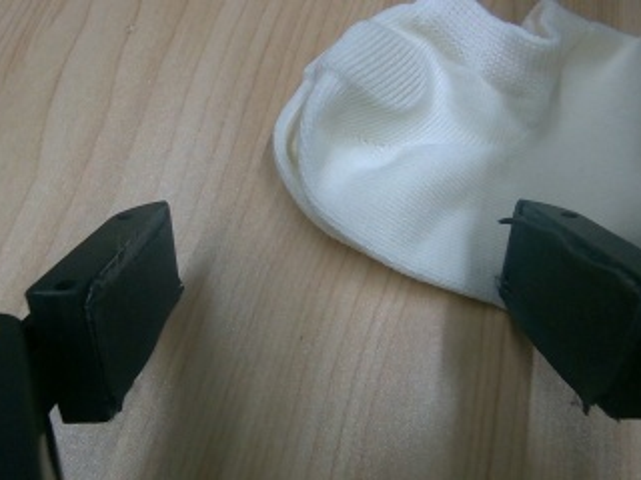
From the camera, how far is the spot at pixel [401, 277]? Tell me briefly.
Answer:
About 0.105 meters from the camera.
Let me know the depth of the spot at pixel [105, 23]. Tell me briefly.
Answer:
Approximately 0.138 meters.
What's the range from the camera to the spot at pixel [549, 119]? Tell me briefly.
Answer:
Somewhere near 0.112 meters.
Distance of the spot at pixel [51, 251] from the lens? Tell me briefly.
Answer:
Roughly 0.104 meters.
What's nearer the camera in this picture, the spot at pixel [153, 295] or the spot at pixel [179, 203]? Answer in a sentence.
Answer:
The spot at pixel [153, 295] sits closer.
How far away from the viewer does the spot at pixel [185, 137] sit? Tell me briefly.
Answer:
Close to 0.120 meters.
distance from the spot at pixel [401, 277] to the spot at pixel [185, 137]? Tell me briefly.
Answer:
Looks like 0.070 meters.
